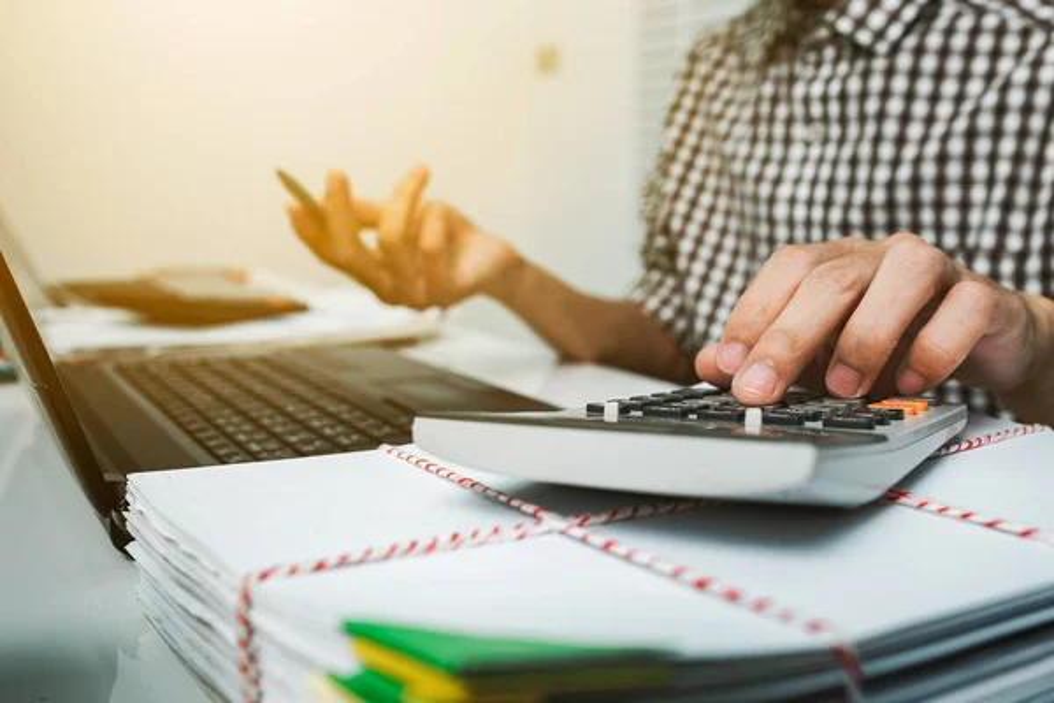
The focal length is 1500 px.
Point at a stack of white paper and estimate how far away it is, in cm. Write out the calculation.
Pixel: (299, 326)
Edge pixels: (43, 333), (436, 315)
Size in pixels = sqrt((436 - 43)^2 + (333 - 315)^2) = 393 px
Physical size ≈ 27.5 cm
Distance = focal length * physical size / size in pixels = 1500 * 27.5 / 393 = 105.0 cm
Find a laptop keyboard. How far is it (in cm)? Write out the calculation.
Pixel: (262, 408)
Edge pixels: (118, 369), (410, 433)
Size in pixels = sqrt((410 - 118)^2 + (433 - 369)^2) = 299 px
Physical size ≈ 14.7 cm
Distance = focal length * physical size / size in pixels = 1500 * 14.7 / 299 = 73.7 cm
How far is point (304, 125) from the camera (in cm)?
92.7
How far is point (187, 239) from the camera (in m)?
0.94
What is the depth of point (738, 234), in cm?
108.8
